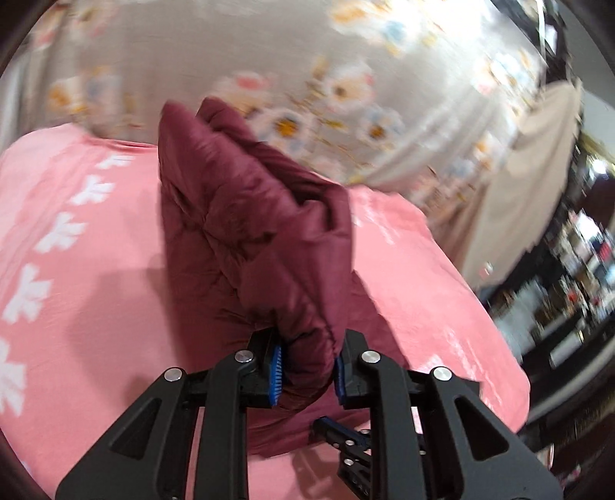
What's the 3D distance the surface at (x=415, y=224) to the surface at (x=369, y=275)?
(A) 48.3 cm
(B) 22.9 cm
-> (A)
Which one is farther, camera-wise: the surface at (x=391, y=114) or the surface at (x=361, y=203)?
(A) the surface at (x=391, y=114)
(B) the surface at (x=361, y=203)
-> (B)
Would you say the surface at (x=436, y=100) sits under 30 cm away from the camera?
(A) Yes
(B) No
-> (B)
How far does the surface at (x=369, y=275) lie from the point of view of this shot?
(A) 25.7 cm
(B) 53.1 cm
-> (B)
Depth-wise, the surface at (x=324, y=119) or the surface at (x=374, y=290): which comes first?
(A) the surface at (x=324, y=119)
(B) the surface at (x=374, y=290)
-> (B)
